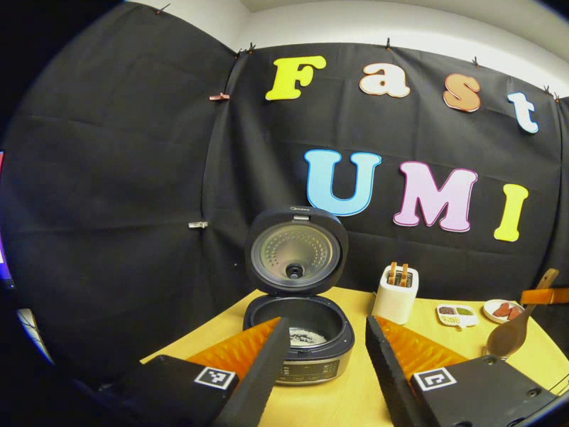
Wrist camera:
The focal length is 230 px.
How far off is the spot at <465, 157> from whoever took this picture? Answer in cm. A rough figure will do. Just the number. 75
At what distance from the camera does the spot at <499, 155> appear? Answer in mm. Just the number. 667
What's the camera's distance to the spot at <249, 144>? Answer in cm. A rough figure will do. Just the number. 110
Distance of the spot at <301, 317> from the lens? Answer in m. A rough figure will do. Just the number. 0.54
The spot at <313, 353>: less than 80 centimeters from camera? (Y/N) Y
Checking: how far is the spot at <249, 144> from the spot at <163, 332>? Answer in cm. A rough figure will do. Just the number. 113
